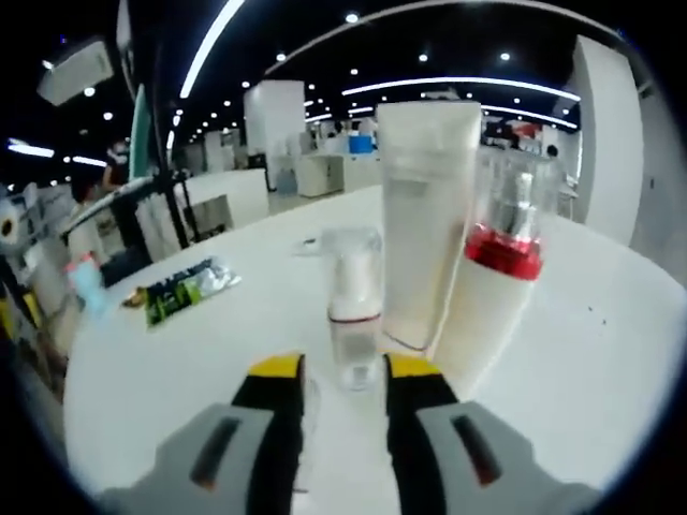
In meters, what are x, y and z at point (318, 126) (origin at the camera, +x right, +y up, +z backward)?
(-0.634, 3.094, -4.742)

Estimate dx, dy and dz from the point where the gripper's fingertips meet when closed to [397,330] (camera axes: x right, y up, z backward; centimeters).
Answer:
(2.5, 0.3, -1.9)

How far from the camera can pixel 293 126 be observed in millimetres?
3977

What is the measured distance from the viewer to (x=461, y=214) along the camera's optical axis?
96 mm

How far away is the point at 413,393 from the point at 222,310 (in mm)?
238

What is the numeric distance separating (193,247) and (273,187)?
418.4 cm

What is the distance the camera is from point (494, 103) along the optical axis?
3.747 metres

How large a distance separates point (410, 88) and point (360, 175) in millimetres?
3872

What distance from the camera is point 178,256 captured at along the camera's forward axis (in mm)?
380

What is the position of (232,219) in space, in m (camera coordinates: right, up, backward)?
(-0.958, 0.304, -1.738)

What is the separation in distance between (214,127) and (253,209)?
13.593ft

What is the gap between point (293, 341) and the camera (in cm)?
19.7

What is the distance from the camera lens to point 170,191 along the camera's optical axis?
52.3 centimetres

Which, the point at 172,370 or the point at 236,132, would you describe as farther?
the point at 236,132

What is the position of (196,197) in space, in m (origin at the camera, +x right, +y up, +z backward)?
(-1.191, 0.461, -1.490)

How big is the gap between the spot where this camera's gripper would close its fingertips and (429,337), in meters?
0.045

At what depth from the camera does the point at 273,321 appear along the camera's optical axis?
0.222m

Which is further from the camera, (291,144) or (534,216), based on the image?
(291,144)

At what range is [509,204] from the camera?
70 millimetres

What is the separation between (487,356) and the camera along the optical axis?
90 mm

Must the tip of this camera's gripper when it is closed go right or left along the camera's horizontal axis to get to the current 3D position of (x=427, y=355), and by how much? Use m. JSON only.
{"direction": "right", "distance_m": 0.049}

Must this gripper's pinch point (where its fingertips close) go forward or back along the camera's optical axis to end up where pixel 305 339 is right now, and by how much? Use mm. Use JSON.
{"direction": "forward", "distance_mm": 72}

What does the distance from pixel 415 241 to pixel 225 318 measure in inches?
8.73

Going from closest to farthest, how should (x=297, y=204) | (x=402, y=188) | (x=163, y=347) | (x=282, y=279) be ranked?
(x=402, y=188) → (x=163, y=347) → (x=282, y=279) → (x=297, y=204)

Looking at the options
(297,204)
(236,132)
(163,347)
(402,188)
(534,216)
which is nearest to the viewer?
(534,216)

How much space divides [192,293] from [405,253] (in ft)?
0.962
